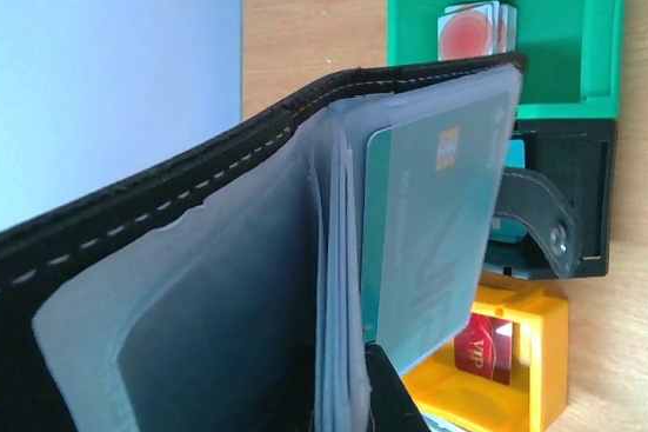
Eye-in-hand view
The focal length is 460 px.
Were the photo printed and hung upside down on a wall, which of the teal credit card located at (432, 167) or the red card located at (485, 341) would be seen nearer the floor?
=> the teal credit card
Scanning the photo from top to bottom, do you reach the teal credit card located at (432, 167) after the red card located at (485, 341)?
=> no
